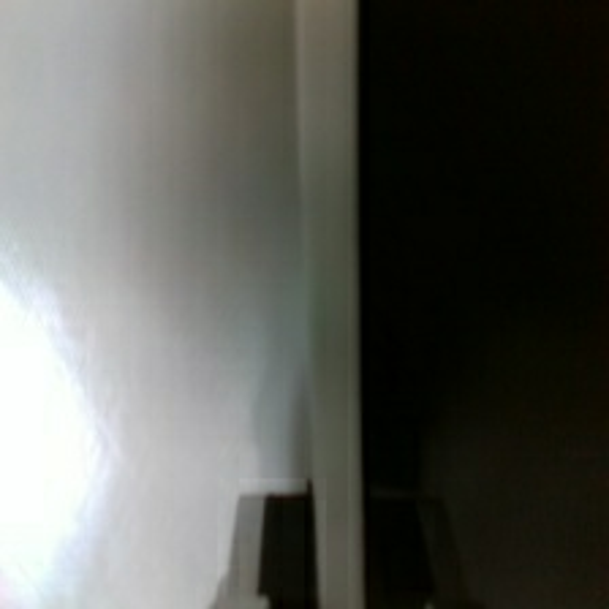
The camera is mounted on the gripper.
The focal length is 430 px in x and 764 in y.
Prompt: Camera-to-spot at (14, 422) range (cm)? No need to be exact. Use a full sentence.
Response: From the viewpoint of this photo, the spot at (14, 422) is 9cm away.

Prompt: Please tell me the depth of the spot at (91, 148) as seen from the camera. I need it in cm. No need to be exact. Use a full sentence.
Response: The spot at (91, 148) appears at a camera distance of 8cm.

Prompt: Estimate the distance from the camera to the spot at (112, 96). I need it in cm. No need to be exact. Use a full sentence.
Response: Looking through the camera, the spot at (112, 96) is about 7cm away.

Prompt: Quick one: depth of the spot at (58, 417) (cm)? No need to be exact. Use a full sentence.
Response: The spot at (58, 417) has a depth from the camera of 9cm.

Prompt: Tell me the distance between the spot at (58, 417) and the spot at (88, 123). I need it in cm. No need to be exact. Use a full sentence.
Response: Between the spot at (58, 417) and the spot at (88, 123), the distance is 3cm.

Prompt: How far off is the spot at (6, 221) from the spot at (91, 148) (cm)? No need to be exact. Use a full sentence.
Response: The distance from the spot at (91, 148) to the spot at (6, 221) is 2cm.

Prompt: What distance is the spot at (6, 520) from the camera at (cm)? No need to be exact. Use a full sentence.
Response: The spot at (6, 520) sits 9cm from the camera.

